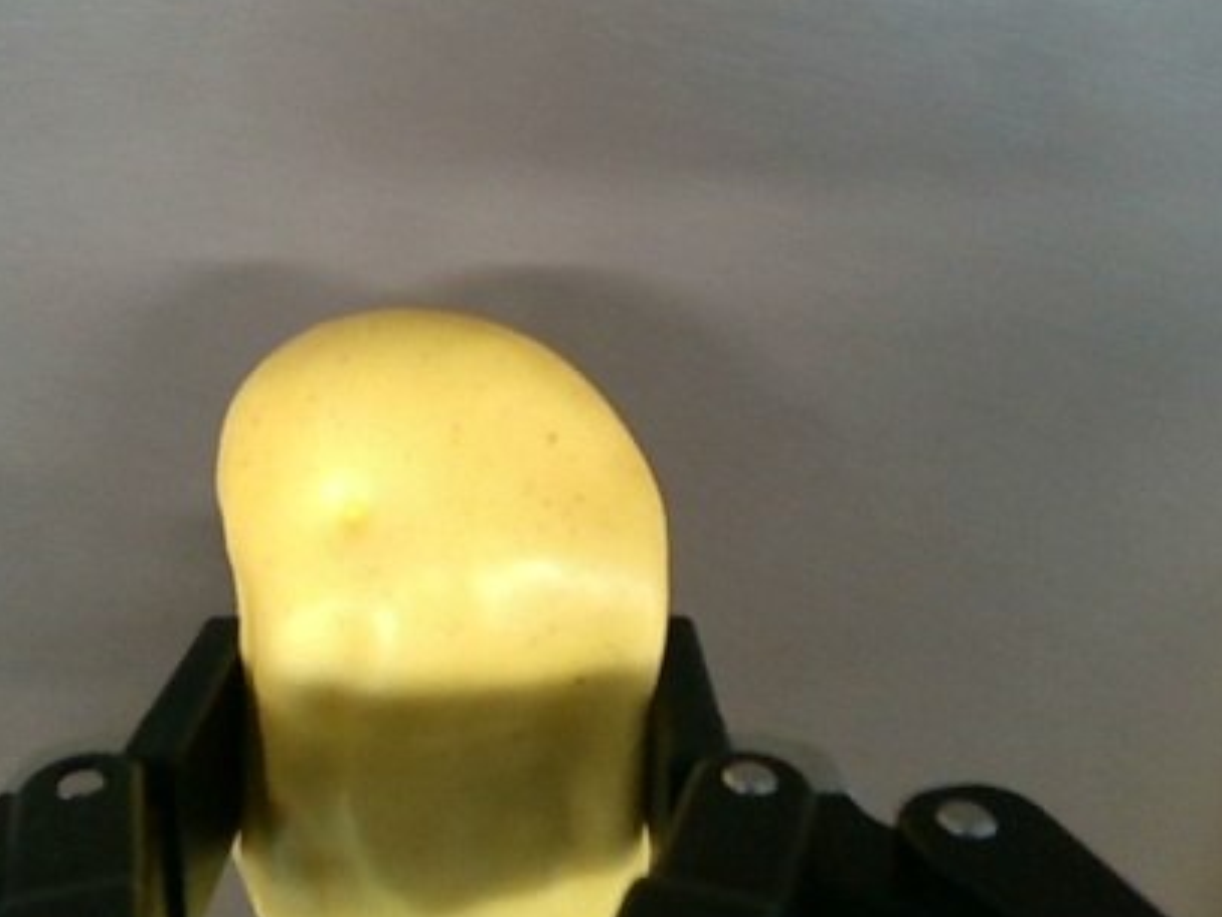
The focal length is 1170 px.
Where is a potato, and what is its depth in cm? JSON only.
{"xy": [442, 508], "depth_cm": 12.4}
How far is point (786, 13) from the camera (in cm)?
15.8
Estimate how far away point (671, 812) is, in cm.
12.4
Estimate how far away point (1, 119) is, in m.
0.15
